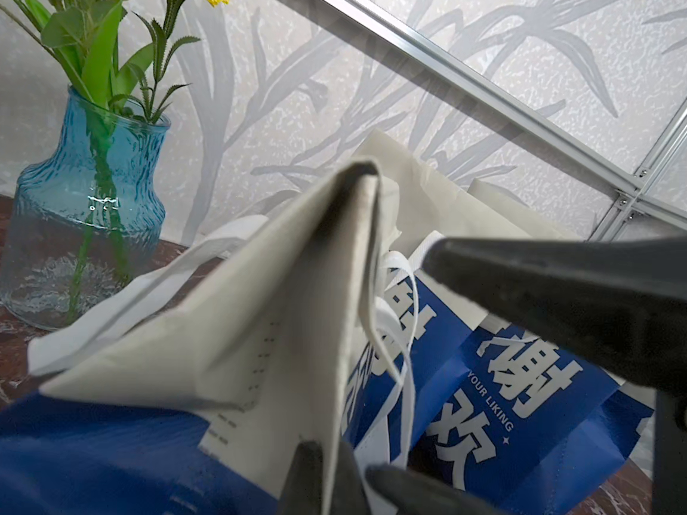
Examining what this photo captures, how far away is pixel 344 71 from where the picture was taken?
591 mm

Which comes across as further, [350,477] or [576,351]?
[576,351]

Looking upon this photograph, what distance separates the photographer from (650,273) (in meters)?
0.075

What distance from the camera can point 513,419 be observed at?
0.375m

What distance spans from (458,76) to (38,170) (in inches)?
21.83

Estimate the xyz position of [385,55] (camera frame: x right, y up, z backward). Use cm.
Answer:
(6.2, 28.9, -60.0)

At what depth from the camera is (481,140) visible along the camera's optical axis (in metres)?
0.727

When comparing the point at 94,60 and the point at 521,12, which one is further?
the point at 521,12

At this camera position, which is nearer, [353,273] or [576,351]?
[353,273]

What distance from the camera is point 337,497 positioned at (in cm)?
7.7

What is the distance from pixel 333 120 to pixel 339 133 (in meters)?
0.023

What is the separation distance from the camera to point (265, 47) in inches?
21.25

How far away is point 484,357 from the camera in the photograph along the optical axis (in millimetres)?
420

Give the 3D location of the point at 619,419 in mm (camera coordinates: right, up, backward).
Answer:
(245, -134, -380)

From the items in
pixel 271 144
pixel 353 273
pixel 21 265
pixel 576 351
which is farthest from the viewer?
pixel 271 144

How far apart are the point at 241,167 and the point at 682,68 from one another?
86.0cm

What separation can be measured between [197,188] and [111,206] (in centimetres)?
25.9

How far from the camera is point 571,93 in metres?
0.740

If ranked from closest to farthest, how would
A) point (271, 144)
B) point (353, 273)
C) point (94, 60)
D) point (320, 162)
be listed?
point (353, 273)
point (94, 60)
point (271, 144)
point (320, 162)

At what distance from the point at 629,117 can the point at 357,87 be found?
22.85 inches

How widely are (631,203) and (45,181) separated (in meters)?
1.011

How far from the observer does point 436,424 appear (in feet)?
1.383

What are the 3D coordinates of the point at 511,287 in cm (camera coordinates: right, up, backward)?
(3.7, -0.6, -9.2)
